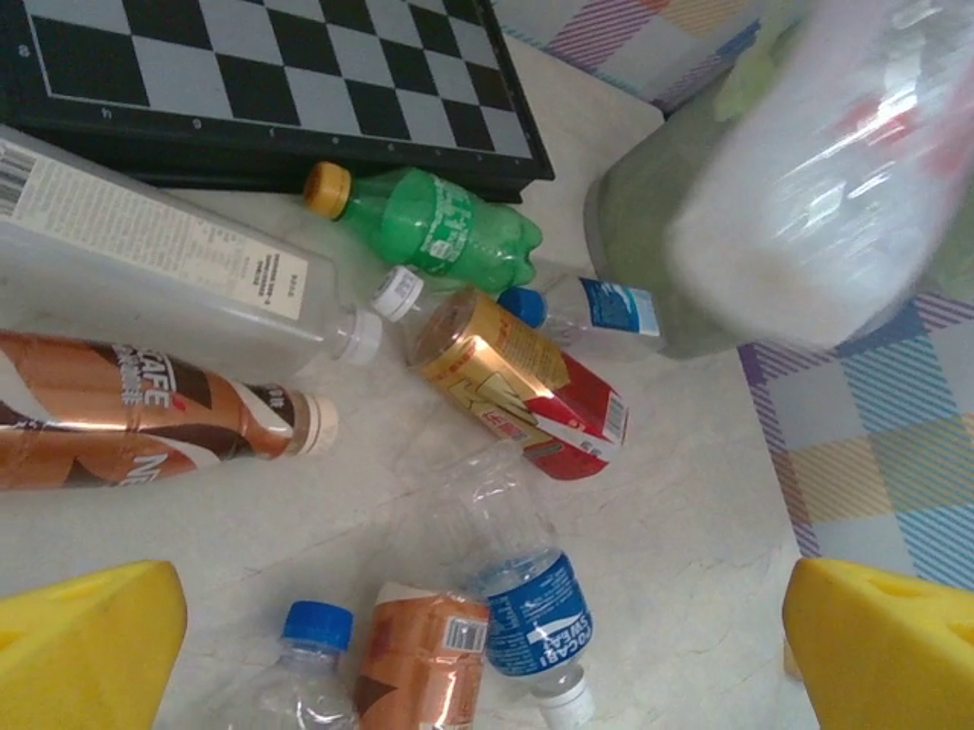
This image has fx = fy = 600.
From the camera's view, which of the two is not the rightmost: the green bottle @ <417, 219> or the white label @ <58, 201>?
the white label
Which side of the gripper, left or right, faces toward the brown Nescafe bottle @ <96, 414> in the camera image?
left
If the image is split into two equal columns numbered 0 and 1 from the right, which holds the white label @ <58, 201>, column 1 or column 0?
column 1
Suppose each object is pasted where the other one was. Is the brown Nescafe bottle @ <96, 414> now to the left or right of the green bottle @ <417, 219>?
right
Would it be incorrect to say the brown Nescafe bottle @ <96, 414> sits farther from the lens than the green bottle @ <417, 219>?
yes
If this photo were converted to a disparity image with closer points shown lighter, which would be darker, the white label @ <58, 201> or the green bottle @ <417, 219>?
the green bottle
